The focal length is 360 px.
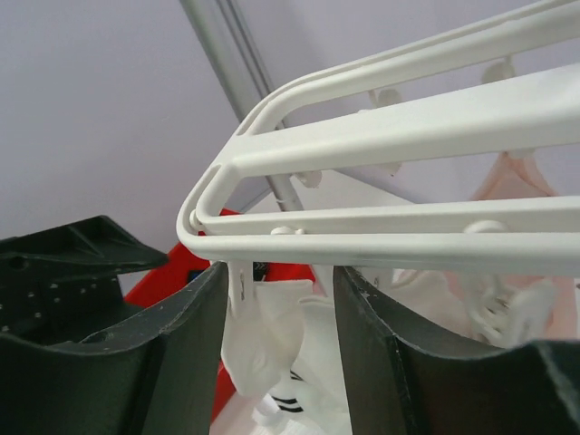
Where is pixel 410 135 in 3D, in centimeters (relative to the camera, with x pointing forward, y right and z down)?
(13.2, 4.5, -3.2)

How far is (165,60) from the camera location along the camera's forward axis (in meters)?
0.71

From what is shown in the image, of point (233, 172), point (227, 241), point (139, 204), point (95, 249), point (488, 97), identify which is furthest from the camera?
point (139, 204)

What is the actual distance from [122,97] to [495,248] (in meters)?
0.76

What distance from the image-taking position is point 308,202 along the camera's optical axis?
0.78 meters

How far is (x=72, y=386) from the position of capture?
45mm

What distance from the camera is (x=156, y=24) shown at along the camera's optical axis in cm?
68.2

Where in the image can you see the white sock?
(272, 344)

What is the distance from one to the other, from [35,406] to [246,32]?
2.741ft

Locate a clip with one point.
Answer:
[237,281]

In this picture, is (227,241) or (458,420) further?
(227,241)

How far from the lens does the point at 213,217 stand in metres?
0.18

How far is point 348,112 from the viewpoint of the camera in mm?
668

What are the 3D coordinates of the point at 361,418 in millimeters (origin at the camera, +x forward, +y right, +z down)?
(95, 19, 53)

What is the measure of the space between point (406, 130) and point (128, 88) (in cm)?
71.0

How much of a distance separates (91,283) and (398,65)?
0.769 ft

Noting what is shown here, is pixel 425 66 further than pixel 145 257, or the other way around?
pixel 145 257

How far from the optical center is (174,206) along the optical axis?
84.9cm

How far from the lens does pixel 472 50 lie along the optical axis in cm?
16.0
